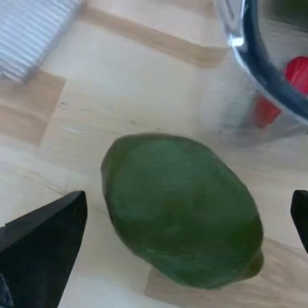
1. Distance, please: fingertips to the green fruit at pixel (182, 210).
11 millimetres.
